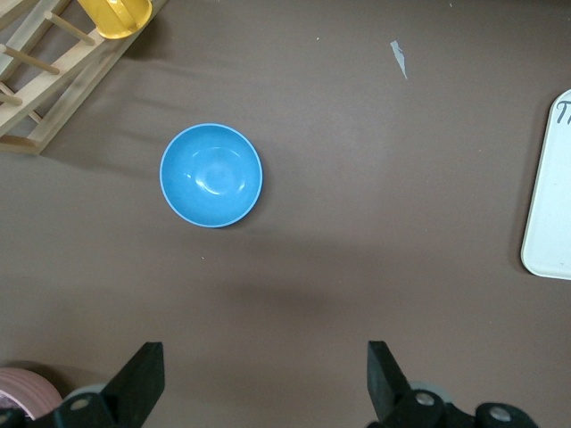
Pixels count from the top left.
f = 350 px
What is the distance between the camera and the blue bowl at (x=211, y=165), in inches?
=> 19.2
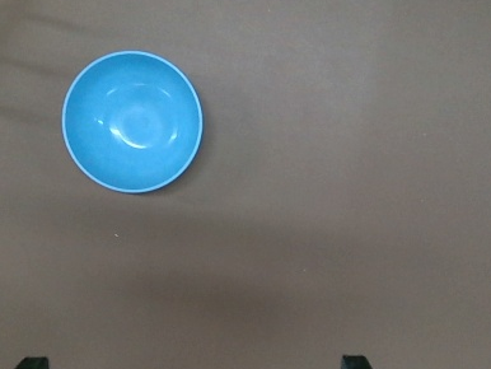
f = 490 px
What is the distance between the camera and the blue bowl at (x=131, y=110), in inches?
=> 20.1
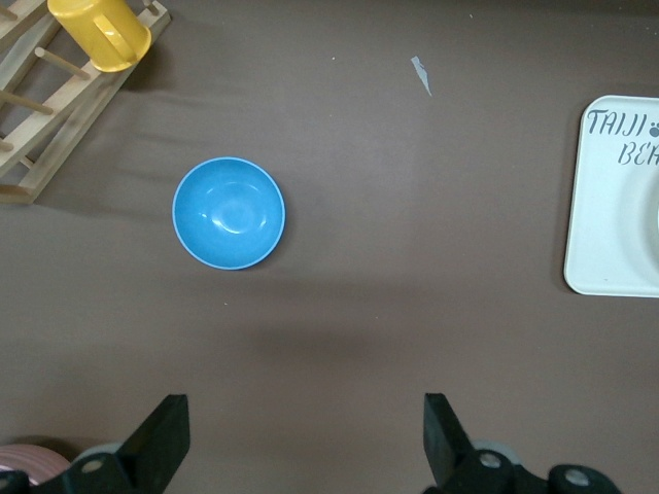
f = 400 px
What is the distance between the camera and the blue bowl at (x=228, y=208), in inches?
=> 20.4
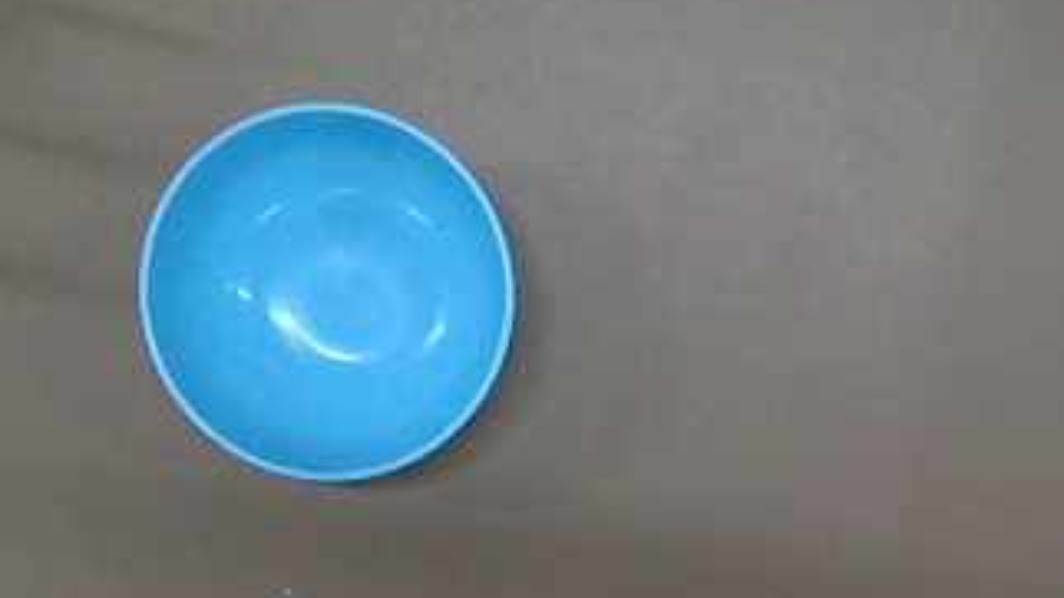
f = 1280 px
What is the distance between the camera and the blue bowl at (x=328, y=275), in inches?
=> 19.6
